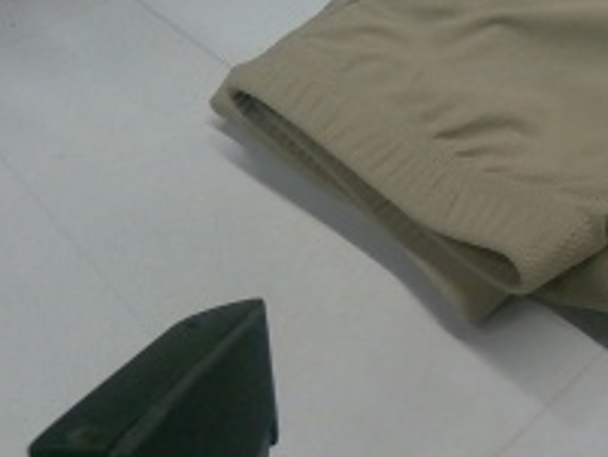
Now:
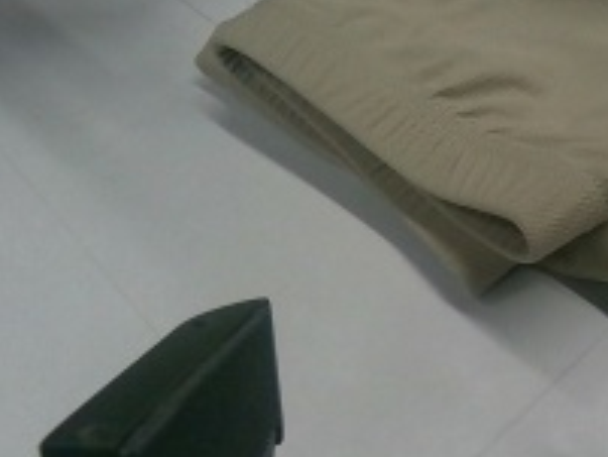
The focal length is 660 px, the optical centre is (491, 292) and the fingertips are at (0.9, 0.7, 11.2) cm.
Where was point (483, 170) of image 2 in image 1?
[480, 206]
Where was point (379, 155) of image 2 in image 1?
[382, 193]
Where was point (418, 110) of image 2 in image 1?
[419, 150]
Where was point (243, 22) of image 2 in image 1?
[256, 67]
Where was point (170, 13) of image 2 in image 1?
[187, 55]
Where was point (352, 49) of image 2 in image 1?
[357, 93]
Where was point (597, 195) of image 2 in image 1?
[585, 230]
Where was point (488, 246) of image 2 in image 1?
[484, 278]
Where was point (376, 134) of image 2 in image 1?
[380, 173]
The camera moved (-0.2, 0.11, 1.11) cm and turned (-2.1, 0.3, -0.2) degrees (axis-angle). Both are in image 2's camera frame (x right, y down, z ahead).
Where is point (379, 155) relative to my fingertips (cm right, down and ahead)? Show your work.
Same point in image 1: (382, 193)
Lens distortion: small, but there's too little parallax to triangulate reliably
Estimated depth ≈ 17.9 cm
Right of the camera = (x − centre x) × depth / focal length = (379 − 491) × 17.9 / 660 = -3.0 cm
Down from the camera = (y − centre y) × depth / focal length = (155 − 292) × 17.9 / 660 = -3.7 cm
From the fingertips = (right, down, depth) − fingertips = (-3.0, -3.7, 17.9) − (0.9, 0.7, 11.2) = (-3.9, -4.4, 6.7) cm
Is that point where the fingertips would close? no
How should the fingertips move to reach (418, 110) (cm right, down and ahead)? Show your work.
Same point in image 1: (419, 150)
Lens distortion: small
Without the rotation = (419, 150) rotated by (2.1, -0.3, 0.2) degrees = (415, 124)
Parallax in y = 124 − 110 = 14 px
Pixels from centre = 124 − 292 = -168 px
Depth = (focal length × move down − pixels from centre × move ahead) / parallax = (660 × 0.11 − (-168) × 1.11) / 14 = (72.6 − (-186.48)) / 14 = 259.08 / 14 = 18.5 cm
Right of the camera = (x − centre x) × depth / focal length = (418 − 491) × 18.5 / 660 = -2.0 cm
Down from the camera = (y − centre y) × depth / focal length = (110 − 292) × 18.5 / 660 = -5.1 cm
From the fingertips = (right, down, depth) − fingertips = (-2.0, -5.1, 18.5) − (0.9, 0.7, 11.2) = (-2.9, -5.8, 7.3) cm
Is that point where the fingertips would close? no
